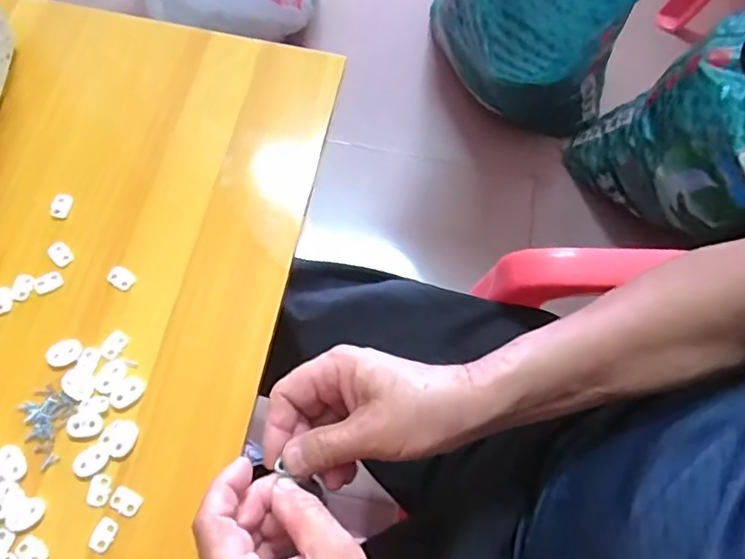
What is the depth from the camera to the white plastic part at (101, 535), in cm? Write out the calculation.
Opposite edges: (113, 519), (94, 552)
Real span across the view ≈ 2.4 cm
Span in pixels = √((113 - 94)² + (552 - 519)²) = 38 px
Focal length ≈ 570 px
Distance from the camera = focal length · real span / span in pixels = 570 · 2.4 / 38 = 36.0 cm
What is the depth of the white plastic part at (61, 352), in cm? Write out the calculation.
Opposite edges: (47, 363), (81, 343)
Real span across the view ≈ 2.8 cm
Span in pixels = √((81 - 47)² + (363 - 343)²) = 39 px
Distance from the camera = focal length · real span / span in pixels = 570 · 2.8 / 39 = 40.9 cm
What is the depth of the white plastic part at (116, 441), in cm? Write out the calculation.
Opposite edges: (106, 451), (134, 423)
Real span across the view ≈ 2.7 cm
Span in pixels = √((134 - 106)² + (451 - 423)²) = 40 px
Distance from the camera = focal length · real span / span in pixels = 570 · 2.7 / 40 = 38.5 cm
